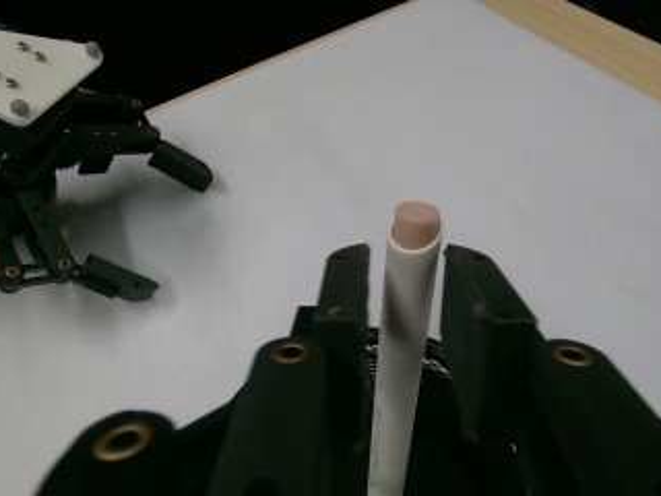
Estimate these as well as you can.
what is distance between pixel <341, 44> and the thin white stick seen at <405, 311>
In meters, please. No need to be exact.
0.38 m

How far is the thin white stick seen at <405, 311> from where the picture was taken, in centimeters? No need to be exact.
10 cm

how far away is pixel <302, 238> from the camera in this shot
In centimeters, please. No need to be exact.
29 cm

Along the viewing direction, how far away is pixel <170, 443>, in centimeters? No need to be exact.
6 cm

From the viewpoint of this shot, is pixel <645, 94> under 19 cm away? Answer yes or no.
no

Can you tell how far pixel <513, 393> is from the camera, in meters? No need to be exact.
0.07 m

